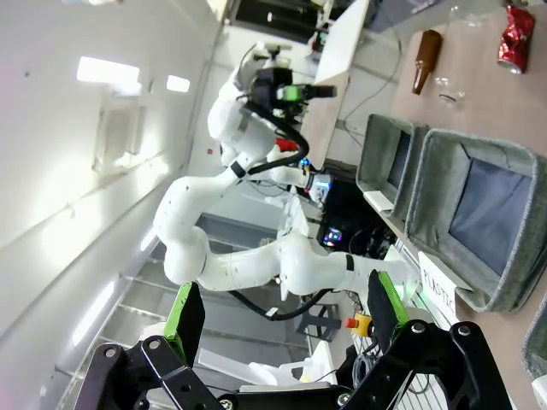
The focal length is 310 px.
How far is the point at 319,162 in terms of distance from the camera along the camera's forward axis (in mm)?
1951

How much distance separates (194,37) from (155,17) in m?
1.499

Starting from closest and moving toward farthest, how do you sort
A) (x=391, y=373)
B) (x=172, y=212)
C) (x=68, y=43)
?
(x=391, y=373)
(x=172, y=212)
(x=68, y=43)

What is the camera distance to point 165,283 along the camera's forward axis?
4189 mm

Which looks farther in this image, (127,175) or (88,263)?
(127,175)

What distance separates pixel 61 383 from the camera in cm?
223.9

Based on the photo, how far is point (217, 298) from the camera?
4.366 metres

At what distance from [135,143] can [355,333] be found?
10.561 ft

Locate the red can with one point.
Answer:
(517, 36)

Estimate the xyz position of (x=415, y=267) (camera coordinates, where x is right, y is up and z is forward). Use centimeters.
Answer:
(42.7, -16.9, 86.3)

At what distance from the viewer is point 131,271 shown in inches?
160.92

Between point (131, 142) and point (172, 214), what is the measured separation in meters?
3.011

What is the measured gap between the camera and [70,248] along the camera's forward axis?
7.754 feet

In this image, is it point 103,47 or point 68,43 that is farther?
point 103,47

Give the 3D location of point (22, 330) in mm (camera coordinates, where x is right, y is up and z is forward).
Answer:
(-1984, -944, 1751)

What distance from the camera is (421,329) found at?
3.88 inches

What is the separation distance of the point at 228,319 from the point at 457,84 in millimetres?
4014

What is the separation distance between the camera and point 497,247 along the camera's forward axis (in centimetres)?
41.6
